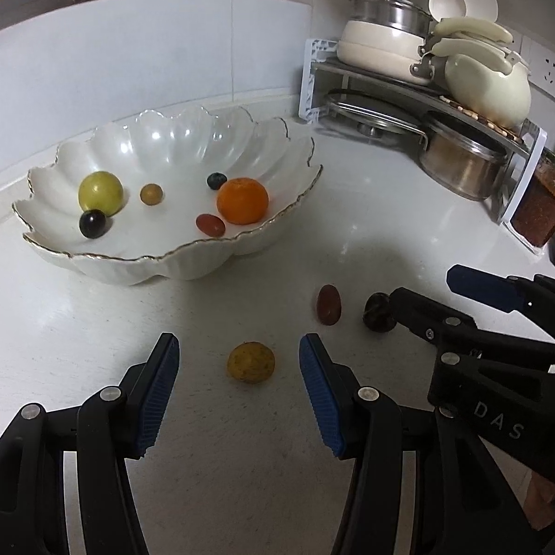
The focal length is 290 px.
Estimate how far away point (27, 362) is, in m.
0.17
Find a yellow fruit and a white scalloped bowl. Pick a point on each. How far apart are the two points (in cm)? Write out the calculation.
Yellow fruit: at (251, 362), depth ≈ 15.7 cm
White scalloped bowl: at (173, 153), depth ≈ 33.5 cm
Gap in the image plane ≈ 21.7 cm
Depth gap = 33.5 - 15.7 = 17.8 cm
Distance = sqrt(gap in the image plane^2 + depth gap^2) = sqrt(21.7^2 + 17.8^2) = 28.1 cm
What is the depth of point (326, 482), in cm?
12.2
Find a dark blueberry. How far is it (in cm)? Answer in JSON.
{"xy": [93, 222], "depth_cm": 23.2}
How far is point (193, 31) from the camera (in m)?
0.30
